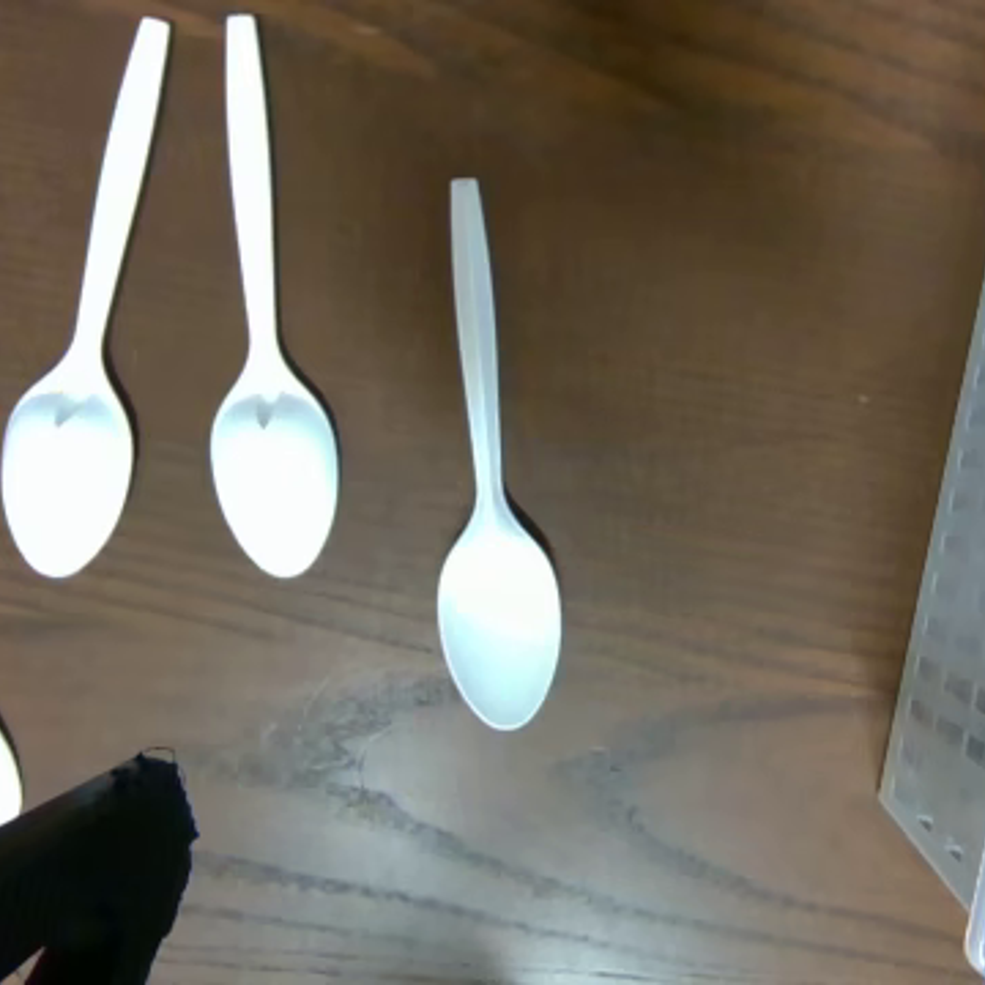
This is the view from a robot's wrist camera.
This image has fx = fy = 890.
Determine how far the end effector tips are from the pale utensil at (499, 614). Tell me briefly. The straight-line distance between the gripper tips and the pale utensil at (499, 614) is 7.4 inches.
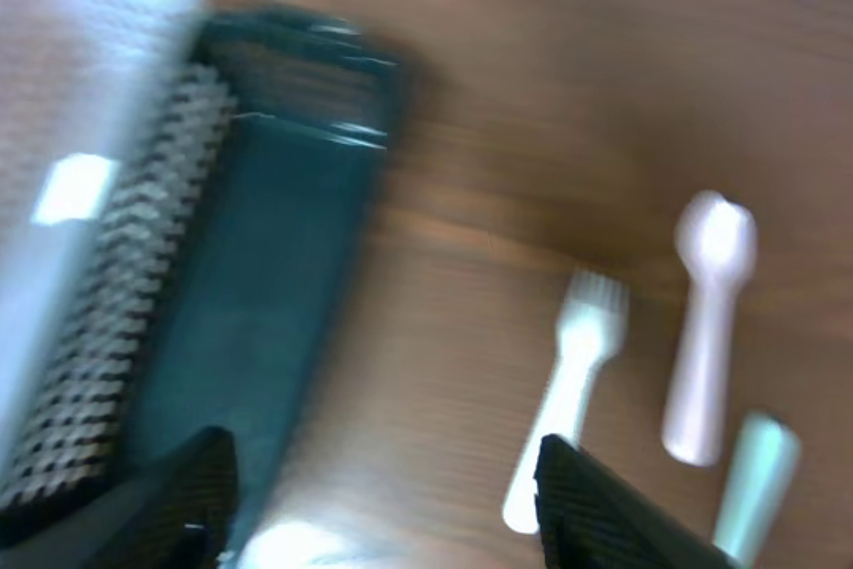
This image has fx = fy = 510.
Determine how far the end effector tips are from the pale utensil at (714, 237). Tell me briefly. The straight-line distance between the gripper tips and the pale utensil at (714, 237) is 12.1 inches.
